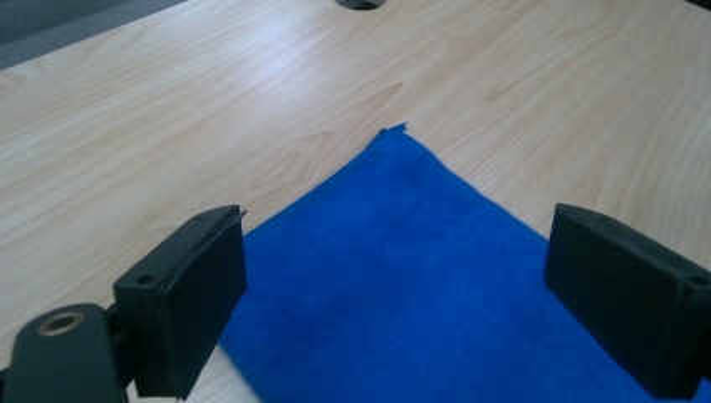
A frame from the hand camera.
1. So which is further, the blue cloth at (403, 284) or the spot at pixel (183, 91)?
The spot at pixel (183, 91)
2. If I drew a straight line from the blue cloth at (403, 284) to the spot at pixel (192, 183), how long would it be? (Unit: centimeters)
12.9 cm
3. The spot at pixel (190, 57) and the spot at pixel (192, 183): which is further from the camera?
The spot at pixel (190, 57)
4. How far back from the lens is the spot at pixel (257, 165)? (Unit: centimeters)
21.5 cm
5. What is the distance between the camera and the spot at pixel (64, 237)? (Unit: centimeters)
18.2 cm
